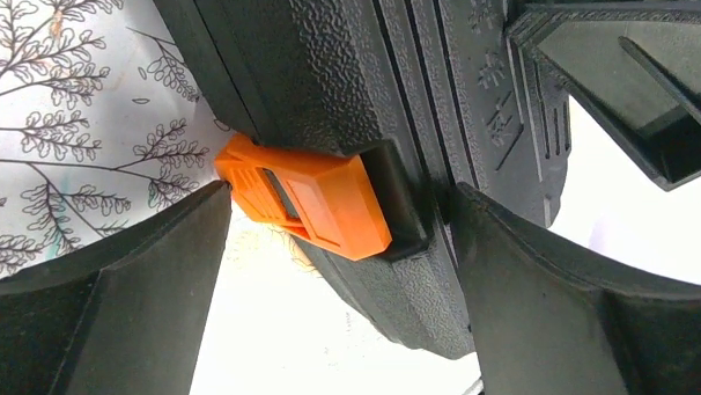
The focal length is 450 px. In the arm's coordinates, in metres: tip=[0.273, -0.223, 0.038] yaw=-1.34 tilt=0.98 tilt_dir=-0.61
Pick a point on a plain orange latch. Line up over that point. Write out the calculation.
Plain orange latch: pixel (318, 197)
Where the gripper would land: (337, 190)
Offset right in the image ≈ -0.025 m
Offset up in the image ≈ 0.011 m
Image right, in the arm's axes = (cos(yaw), sin(yaw)) = (cos(-1.34), sin(-1.34)) = (0.229, -0.973)
Image up, in the arm's axes = (-sin(yaw), cos(yaw)) = (0.973, 0.229)
Move = offset right × image right + offset up × image up = -0.025 × (0.229, -0.973) + 0.011 × (0.973, 0.229) = (0.005, 0.027) m
Goal = tip + move = (0.273, -0.223) + (0.005, 0.027) = (0.278, -0.196) m
Distance to move = √(0.005² + 0.027²) = 0.027 m
Lined up already (within 0.02 m)? 0.027 ≥ 0.02, so no
